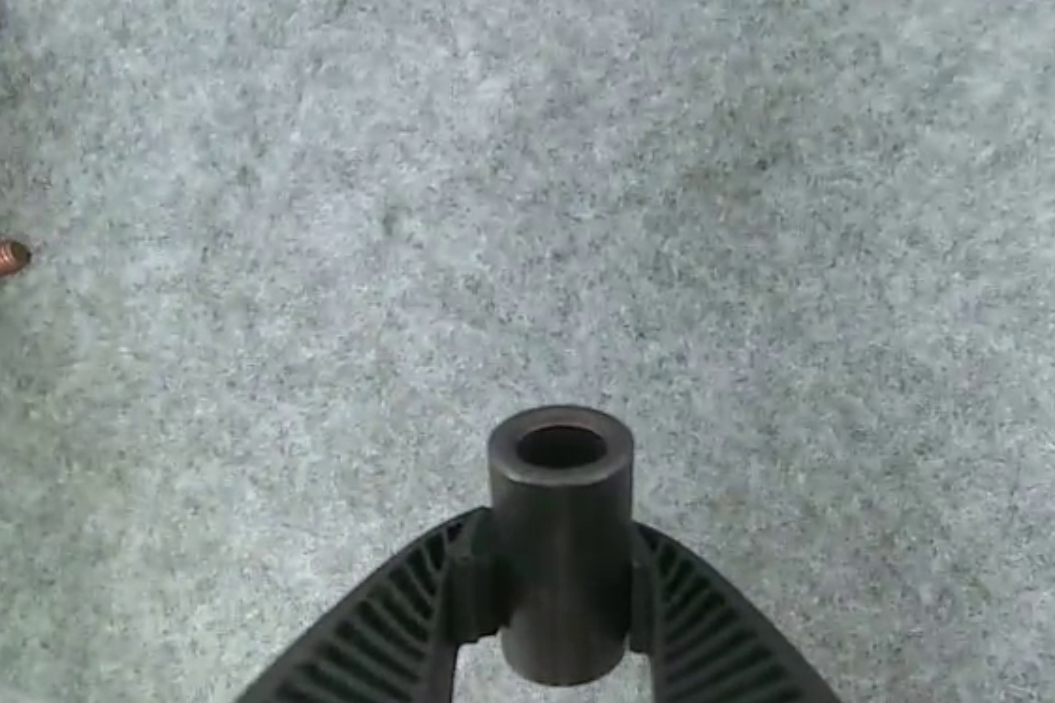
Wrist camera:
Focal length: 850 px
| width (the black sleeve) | 1.9 centimeters |
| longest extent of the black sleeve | 4.2 centimeters |
